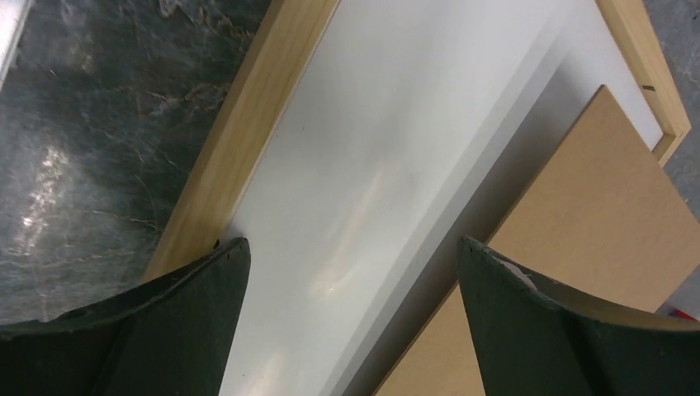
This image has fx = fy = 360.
Let me know the depth of point 502,61. [inches] Digits only.
Answer:
7.1
Seen from the camera, which is farther off, point 471,54 or point 168,125?
Answer:
point 471,54
I want to know how far point 600,136 is from point 300,209. [inches] Digits only.
Answer:
6.8
Using depth, how far is point 168,125 from point 235,310 in inches? Digits only.
Answer:
2.7
I'd like the distance from the camera to point 600,136. [inches] Digits only.
Answer:
7.8
Point 300,209 nearer to the lens than point 425,367?
Answer:
yes
Could you estimate how far point 235,310 is from the camera in inches? Digits only.
Answer:
5.1
what is distance between point 471,54 and point 425,367
[inches] Digits only.
Answer:
7.5
